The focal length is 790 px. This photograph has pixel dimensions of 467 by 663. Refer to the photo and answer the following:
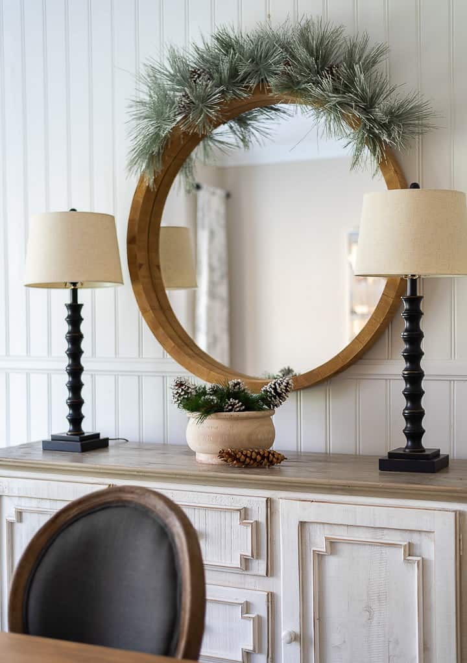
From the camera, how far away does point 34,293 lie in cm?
283

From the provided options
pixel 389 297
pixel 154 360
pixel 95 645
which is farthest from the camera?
pixel 154 360

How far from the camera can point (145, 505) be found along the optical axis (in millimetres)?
1281

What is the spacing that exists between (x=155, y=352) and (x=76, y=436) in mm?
390

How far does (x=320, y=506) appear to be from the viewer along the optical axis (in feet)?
6.05

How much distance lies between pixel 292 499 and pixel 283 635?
0.32m

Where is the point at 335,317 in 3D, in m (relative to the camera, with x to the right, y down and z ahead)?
(0.30, -0.04, 2.32)

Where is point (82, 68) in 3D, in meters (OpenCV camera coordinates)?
(-0.52, -0.91, 2.73)

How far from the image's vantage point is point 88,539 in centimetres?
131

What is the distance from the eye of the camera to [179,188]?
256 centimetres

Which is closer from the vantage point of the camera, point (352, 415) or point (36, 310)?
point (352, 415)

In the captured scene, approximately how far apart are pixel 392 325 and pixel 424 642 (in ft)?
2.86

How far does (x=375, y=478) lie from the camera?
1.84 m

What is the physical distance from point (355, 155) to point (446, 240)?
0.50 meters

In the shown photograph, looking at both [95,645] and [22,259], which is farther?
[22,259]

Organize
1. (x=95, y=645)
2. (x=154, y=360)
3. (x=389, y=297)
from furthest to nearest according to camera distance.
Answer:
1. (x=154, y=360)
2. (x=389, y=297)
3. (x=95, y=645)

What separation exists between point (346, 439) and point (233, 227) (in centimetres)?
74

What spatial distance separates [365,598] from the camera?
1.80m

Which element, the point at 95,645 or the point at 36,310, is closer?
the point at 95,645

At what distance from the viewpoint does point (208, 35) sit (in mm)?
2502

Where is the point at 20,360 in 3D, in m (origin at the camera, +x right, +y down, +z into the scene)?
(-0.77, 0.10, 2.85)

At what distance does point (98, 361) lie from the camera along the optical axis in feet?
8.88

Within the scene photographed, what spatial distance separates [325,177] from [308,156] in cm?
8
